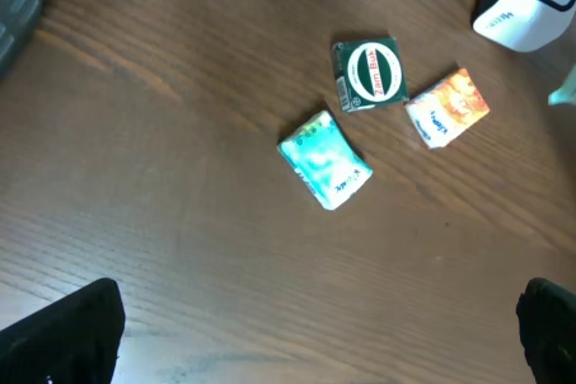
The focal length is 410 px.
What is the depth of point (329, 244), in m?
0.390
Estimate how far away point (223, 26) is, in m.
0.375
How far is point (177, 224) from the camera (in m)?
0.348
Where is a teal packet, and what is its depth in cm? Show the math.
Location: (321, 157)
Opposite edges: (300, 126), (352, 193)
Span in the image = sqrt((352 - 300)^2 + (193 - 126)^2) = 85 px
True span: about 7.6 cm
Distance from the camera = focal length * true span / span in the image = 410 * 7.6 / 85 = 36.7 cm
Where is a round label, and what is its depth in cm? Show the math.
Location: (374, 66)
Opposite edges: (354, 51), (394, 91)
Span in the image = sqrt((394 - 354)^2 + (91 - 51)^2) = 57 px
True span: about 5.4 cm
Distance from the camera = focal length * true span / span in the image = 410 * 5.4 / 57 = 38.8 cm
